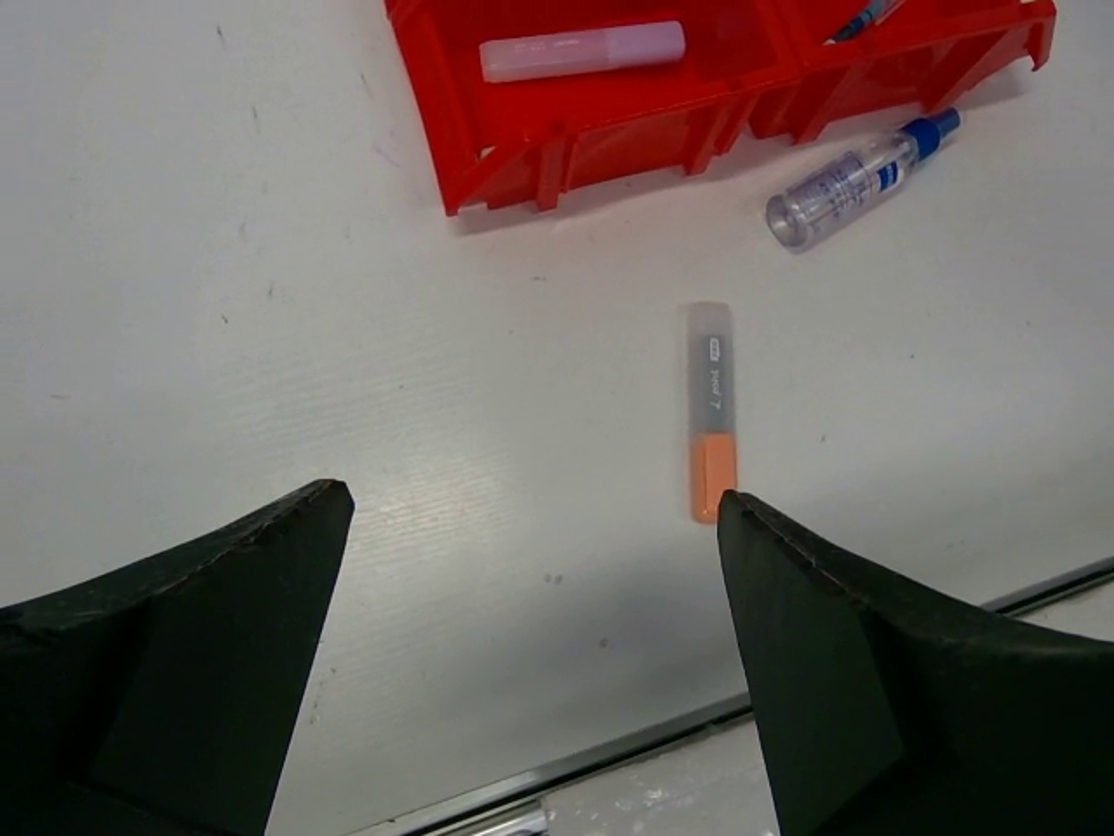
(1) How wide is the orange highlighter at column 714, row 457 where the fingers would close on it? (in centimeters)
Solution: Just about 2.3 centimeters.
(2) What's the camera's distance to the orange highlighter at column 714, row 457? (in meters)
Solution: The orange highlighter at column 714, row 457 sits about 0.350 meters away.
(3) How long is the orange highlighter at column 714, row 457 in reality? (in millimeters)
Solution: That's around 117 millimeters.
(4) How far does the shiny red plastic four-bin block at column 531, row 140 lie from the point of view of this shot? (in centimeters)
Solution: Estimated at 30.8 centimeters.
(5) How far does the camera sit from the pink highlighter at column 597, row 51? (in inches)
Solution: Somewhere near 15.1 inches.
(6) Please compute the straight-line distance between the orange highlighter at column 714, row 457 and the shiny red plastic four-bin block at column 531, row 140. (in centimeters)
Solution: Just about 17.7 centimeters.
